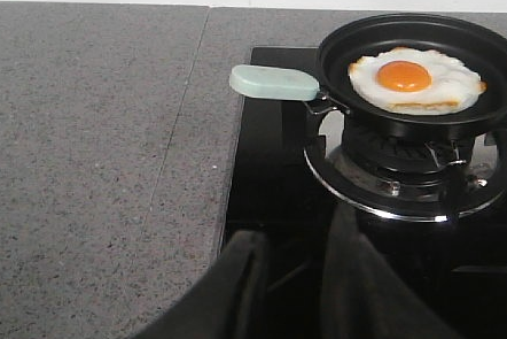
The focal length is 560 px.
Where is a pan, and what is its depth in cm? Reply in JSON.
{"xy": [483, 49], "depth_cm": 46.7}
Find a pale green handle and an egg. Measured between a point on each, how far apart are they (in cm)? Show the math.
Pale green handle: at (262, 82), depth ≈ 36.3 cm
Egg: at (404, 81), depth ≈ 43.5 cm
Gap in the image plane ≈ 10.4 cm
Depth gap = 43.5 − 36.3 = 7.2 cm
Distance = √(gap in the image plane² + depth gap²) = √(10.4² + 7.2²) = 12.6 cm
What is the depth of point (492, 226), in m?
0.422
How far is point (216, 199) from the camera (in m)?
0.444
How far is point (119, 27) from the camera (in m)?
0.647
